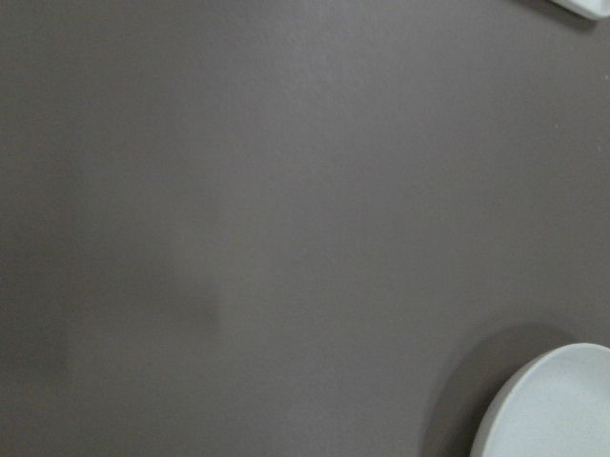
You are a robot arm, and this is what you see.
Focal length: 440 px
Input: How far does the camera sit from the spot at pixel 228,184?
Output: 24 centimeters
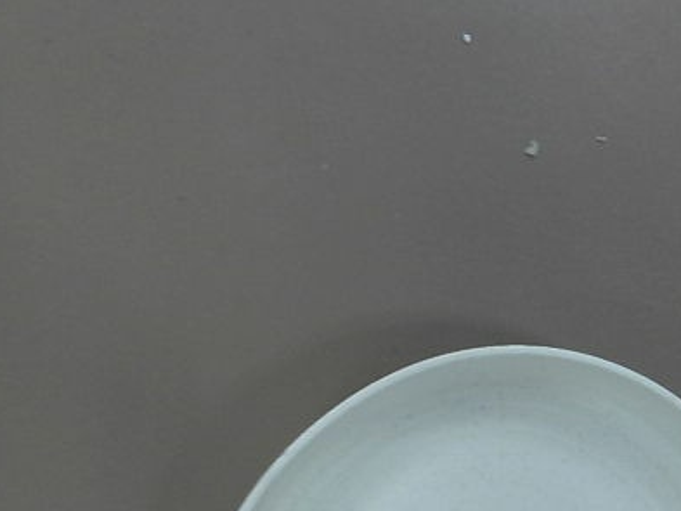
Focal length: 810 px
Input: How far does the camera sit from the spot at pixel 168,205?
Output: 29 centimeters
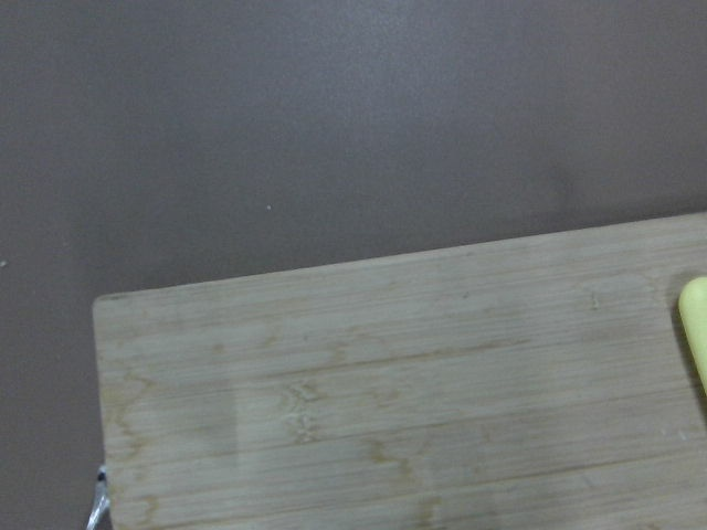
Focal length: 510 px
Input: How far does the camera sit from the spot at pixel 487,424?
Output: 19 centimeters
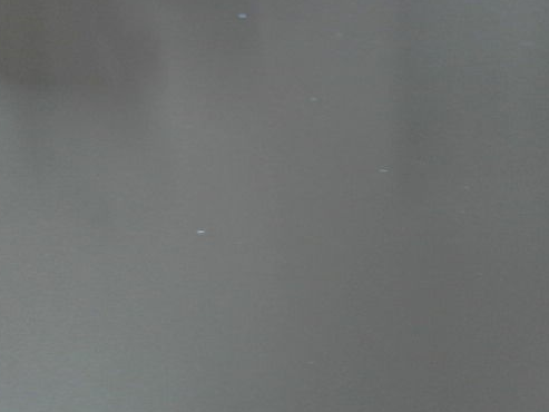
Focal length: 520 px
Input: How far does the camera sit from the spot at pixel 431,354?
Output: 33 centimeters
